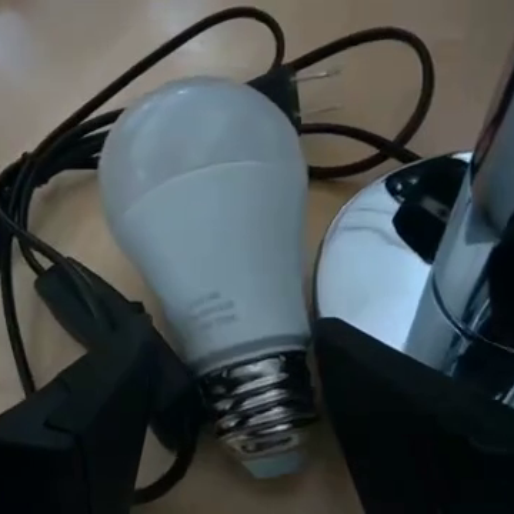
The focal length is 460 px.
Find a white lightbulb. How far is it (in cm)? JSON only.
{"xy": [209, 234], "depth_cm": 11.1}
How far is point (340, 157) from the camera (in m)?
0.179
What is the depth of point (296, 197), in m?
0.119
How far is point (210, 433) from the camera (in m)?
0.127
